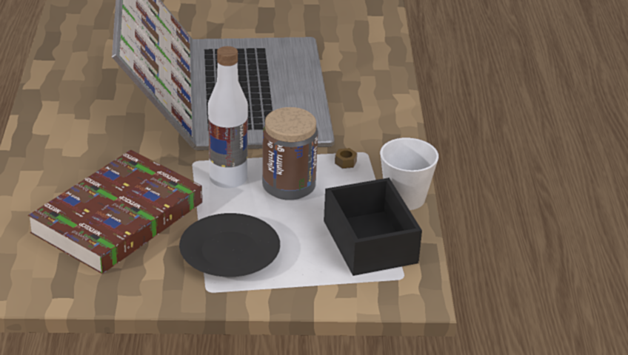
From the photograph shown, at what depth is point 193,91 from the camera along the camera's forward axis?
2.18m

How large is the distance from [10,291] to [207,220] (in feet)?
1.01

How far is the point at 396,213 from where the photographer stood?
188.6 centimetres

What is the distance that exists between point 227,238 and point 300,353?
72.8cm

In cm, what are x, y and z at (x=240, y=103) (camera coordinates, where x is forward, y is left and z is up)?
(190.3, 11.1, 11.2)

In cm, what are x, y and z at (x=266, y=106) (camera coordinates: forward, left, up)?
(214.9, 8.1, 12.0)

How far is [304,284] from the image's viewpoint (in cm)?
180.3

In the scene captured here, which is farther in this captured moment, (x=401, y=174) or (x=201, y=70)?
(x=201, y=70)

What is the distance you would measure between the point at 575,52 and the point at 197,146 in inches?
70.07

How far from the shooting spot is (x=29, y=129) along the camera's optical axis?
2.10 metres

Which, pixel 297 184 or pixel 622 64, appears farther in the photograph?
pixel 622 64

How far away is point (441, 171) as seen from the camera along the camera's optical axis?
3.06 meters

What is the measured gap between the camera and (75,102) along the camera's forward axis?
2164mm

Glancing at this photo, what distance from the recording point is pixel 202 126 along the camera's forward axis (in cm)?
209.7

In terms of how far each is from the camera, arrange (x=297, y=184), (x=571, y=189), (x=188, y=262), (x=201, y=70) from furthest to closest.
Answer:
(x=571, y=189)
(x=201, y=70)
(x=297, y=184)
(x=188, y=262)

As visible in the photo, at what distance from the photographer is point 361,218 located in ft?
6.32

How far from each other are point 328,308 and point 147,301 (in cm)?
25.2
